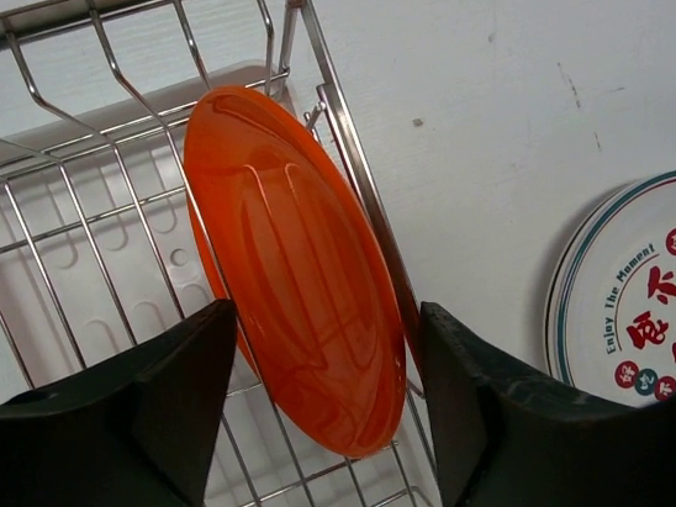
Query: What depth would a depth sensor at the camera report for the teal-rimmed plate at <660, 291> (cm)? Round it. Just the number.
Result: 32
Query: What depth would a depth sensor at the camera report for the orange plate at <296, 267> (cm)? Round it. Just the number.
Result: 17
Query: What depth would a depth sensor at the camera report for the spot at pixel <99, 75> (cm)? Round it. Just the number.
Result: 27
